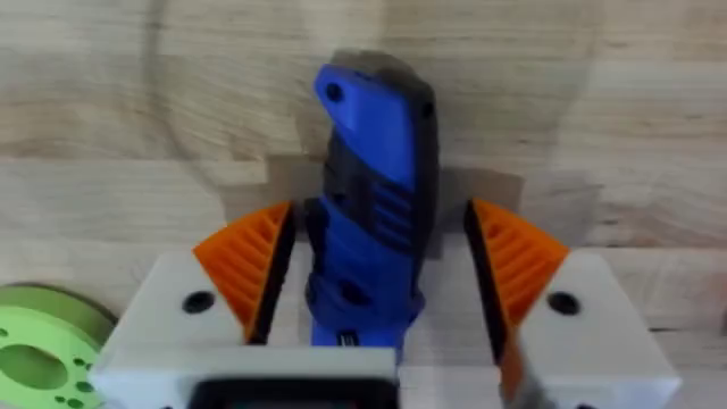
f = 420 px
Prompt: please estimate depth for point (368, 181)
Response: around 155 mm

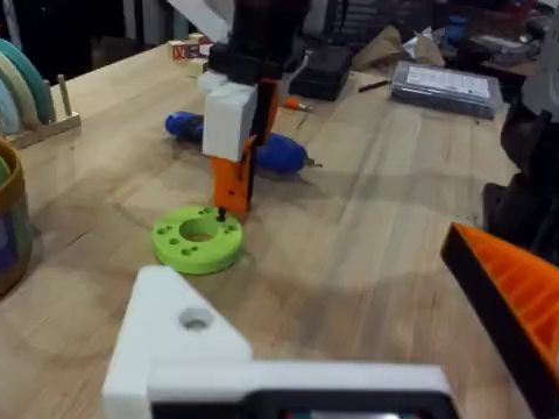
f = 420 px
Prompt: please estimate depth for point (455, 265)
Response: around 187 mm

